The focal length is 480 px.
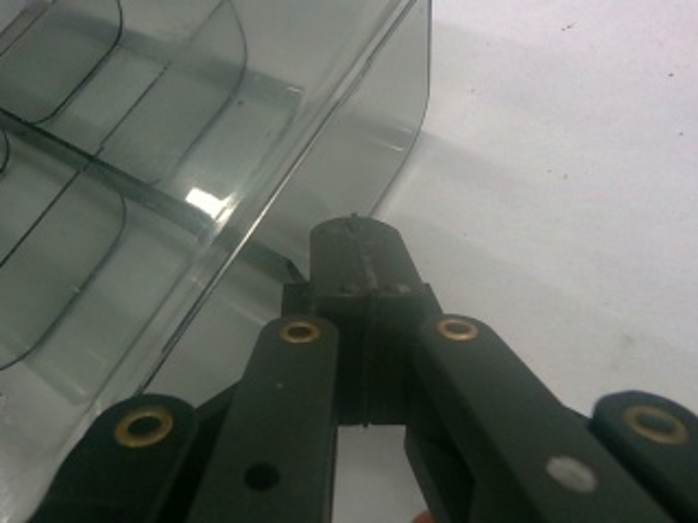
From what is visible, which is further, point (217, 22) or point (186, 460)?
point (217, 22)

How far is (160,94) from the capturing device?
148mm

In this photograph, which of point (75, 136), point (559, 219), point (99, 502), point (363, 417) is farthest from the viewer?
point (75, 136)

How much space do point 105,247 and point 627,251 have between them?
130 millimetres

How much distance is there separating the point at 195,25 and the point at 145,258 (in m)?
0.088

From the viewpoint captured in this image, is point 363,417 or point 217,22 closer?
point 363,417

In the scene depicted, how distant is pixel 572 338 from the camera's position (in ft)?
0.344

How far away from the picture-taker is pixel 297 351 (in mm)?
67

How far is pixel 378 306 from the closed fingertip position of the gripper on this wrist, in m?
0.035

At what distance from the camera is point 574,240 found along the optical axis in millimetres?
114

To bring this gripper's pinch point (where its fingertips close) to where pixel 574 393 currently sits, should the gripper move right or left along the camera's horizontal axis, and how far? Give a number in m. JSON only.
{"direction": "right", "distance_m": 0.045}

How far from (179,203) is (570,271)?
0.326 feet

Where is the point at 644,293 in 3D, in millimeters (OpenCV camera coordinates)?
(64, 7, 107)

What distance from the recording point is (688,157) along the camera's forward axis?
118 mm

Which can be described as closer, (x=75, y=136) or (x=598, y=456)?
(x=598, y=456)

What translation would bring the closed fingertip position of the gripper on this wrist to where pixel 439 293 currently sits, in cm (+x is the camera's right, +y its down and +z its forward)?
(2.0, 0.1, 0.0)

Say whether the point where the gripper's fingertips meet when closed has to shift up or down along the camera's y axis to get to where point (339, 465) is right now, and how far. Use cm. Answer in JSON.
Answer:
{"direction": "down", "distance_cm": 3.7}

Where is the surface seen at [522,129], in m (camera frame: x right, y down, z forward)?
(0.045, -0.035, 0.128)

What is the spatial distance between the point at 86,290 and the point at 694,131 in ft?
0.514

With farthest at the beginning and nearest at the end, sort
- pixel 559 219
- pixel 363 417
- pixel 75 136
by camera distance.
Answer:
pixel 75 136, pixel 559 219, pixel 363 417

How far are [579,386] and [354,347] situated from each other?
5.3cm

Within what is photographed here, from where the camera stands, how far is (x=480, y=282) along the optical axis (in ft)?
0.370

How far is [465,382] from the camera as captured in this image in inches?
2.43

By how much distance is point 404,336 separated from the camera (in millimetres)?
79

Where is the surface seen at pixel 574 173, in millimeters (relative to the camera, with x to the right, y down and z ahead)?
(55, -22, 121)

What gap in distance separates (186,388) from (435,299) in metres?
0.058

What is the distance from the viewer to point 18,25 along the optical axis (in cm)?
17.6
